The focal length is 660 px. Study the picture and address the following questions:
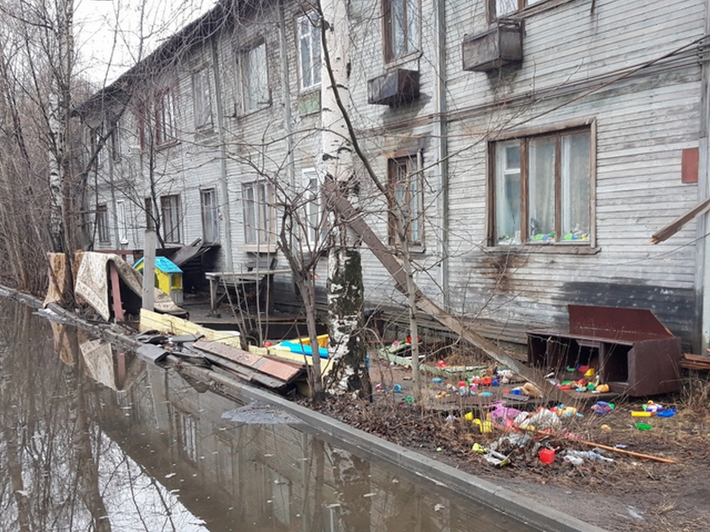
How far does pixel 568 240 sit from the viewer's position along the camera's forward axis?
29.0ft

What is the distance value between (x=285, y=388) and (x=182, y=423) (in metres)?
1.23

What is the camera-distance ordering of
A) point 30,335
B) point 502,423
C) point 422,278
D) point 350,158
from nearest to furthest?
point 502,423, point 350,158, point 422,278, point 30,335

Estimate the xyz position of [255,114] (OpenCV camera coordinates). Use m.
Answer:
(-2.46, -3.77, 16.63)

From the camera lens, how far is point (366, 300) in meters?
13.3

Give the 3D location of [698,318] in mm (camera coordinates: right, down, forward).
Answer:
(3835, 583, 7234)

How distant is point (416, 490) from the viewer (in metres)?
5.07

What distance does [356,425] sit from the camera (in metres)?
6.41

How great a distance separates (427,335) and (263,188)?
6914 mm

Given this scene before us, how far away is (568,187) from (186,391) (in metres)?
5.77

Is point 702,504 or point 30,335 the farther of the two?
point 30,335

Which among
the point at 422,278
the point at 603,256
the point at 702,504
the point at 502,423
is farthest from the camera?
the point at 422,278

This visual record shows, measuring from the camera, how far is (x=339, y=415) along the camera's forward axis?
268 inches

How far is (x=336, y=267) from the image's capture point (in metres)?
7.10

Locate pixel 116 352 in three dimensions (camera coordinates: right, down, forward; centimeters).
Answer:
(-421, 152, 1196)

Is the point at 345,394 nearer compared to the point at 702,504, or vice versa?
the point at 702,504

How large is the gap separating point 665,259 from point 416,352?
337 cm

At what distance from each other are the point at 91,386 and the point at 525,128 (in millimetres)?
6969

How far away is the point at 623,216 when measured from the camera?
8034 mm

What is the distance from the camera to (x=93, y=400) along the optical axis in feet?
27.7

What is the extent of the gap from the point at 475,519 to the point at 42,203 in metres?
18.5

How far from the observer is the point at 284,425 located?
22.8 ft

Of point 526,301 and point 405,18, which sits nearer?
point 526,301
